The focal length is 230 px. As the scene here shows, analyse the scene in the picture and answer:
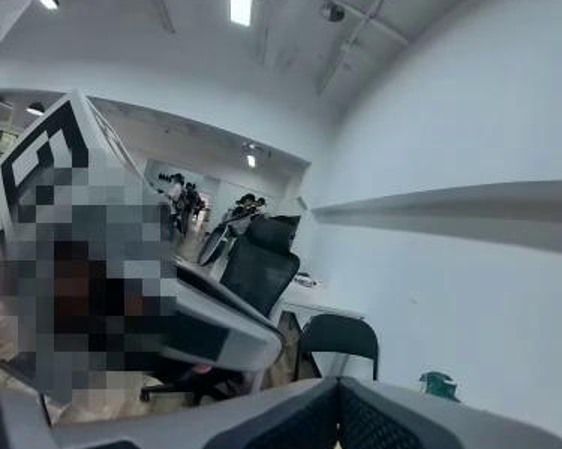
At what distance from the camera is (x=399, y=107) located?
145.7 cm

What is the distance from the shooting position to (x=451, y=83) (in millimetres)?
905

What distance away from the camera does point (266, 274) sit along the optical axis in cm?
129.6

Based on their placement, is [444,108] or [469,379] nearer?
[469,379]

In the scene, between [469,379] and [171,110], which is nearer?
[469,379]

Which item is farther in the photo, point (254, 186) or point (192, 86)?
point (254, 186)

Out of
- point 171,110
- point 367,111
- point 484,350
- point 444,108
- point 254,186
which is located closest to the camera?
point 484,350

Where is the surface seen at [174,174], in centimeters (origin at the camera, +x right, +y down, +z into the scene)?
(-224.8, -108.3, 486.5)

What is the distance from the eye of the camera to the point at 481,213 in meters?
0.689

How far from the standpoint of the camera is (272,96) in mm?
3297

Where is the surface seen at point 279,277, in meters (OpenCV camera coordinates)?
(-0.014, 0.291, 1.243)

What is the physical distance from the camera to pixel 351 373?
1200mm

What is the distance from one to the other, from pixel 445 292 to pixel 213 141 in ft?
16.187

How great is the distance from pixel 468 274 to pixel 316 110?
335.3 centimetres

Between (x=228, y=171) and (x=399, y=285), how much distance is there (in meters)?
4.373

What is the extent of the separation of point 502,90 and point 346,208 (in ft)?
5.236

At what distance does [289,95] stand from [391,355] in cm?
358.2

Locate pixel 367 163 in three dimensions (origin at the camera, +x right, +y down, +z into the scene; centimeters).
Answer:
(65.1, -49.1, 167.7)

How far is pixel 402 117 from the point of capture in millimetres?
1351

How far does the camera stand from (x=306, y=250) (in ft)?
10.388

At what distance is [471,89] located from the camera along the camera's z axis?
2.445 feet

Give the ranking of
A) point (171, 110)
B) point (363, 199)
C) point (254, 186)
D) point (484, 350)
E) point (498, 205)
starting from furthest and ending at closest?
1. point (254, 186)
2. point (171, 110)
3. point (363, 199)
4. point (498, 205)
5. point (484, 350)

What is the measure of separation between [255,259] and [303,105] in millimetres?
2853
